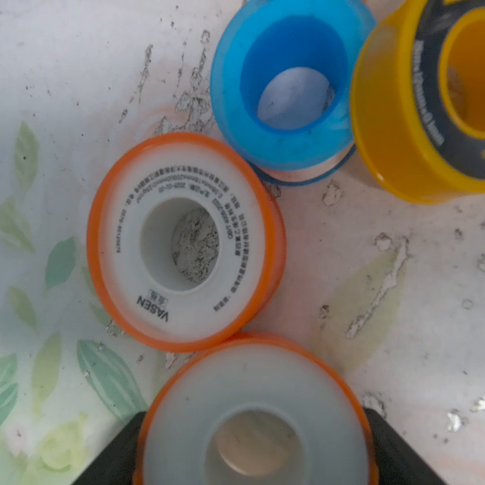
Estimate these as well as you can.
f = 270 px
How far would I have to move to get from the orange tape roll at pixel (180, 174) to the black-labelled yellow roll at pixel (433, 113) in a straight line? They're about 7.5 centimetres apart.
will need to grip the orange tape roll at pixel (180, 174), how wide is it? 7.0 centimetres or so.
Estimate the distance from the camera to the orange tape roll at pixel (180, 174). 9.4 centimetres from the camera.
